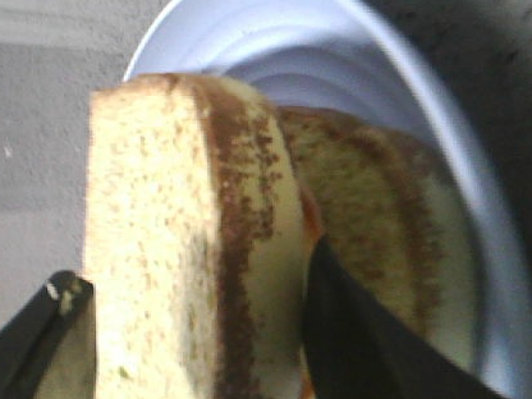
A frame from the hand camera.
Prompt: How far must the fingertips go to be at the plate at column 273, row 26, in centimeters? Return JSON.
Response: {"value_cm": 11.2}

